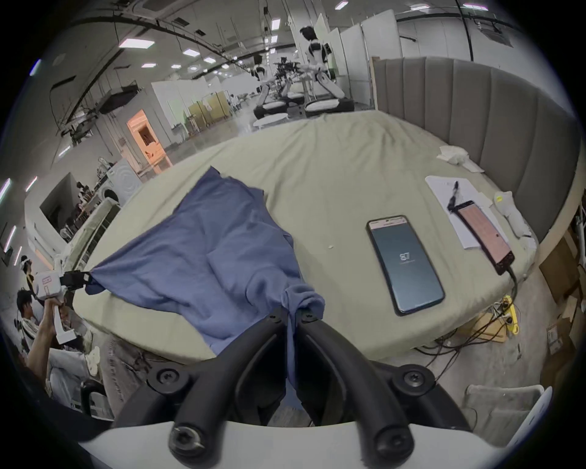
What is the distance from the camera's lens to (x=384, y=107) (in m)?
0.75

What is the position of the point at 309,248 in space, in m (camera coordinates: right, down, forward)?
(0.026, 0.023, 0.287)

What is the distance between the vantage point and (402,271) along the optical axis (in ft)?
0.69

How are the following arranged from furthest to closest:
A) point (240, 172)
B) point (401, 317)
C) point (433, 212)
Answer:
1. point (240, 172)
2. point (433, 212)
3. point (401, 317)

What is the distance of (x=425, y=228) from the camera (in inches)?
9.88

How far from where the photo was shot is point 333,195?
1.187 ft

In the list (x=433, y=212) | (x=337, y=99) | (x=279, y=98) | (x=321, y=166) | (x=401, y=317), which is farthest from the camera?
(x=279, y=98)

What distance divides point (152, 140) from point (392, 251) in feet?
27.31

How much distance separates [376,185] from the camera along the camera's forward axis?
0.35m

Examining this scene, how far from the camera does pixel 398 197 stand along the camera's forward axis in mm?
314

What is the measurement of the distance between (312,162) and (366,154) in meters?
0.16

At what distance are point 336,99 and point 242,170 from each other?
2225 mm

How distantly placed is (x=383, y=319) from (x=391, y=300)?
1.16 inches

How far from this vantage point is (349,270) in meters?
0.24

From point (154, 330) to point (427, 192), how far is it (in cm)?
63.8

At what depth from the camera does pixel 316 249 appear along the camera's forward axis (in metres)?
0.28

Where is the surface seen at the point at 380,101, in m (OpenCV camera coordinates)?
(0.530, -0.810, 0.760)

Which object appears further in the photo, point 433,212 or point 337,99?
point 337,99

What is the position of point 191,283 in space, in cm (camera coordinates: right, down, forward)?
(-18.2, 8.7, 26.8)

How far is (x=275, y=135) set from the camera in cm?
78.5

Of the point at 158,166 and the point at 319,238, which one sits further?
the point at 158,166

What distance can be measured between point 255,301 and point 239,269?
0.06 metres

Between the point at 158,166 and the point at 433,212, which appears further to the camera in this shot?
the point at 158,166
